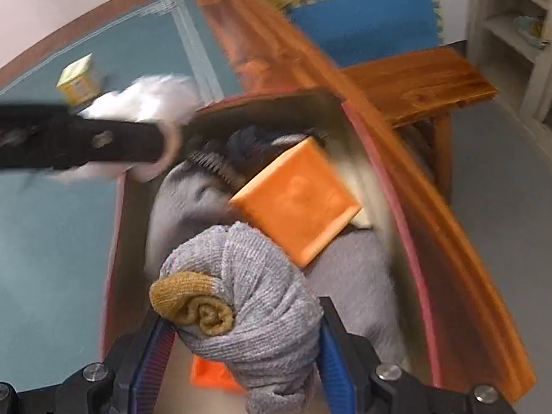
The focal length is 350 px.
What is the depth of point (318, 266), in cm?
19.1
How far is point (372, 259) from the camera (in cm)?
17.9
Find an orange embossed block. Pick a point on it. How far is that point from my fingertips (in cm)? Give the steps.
Where the fingertips would meet: pixel (243, 311), depth ~ 12.9 cm
Orange embossed block: pixel (299, 202), depth ~ 19.4 cm
Forward = object depth - fingertip depth = 19.4 - 12.9 = 6.5 cm
Right of the fingertips ~ 3.2 cm
Down from the fingertips ~ -4.4 cm
Distance = sqrt(forward**2 + right**2 + down**2) = sqrt(6.5**2 + 3.2**2 + (-4.4)**2) = 8.5 cm
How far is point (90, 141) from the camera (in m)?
0.111
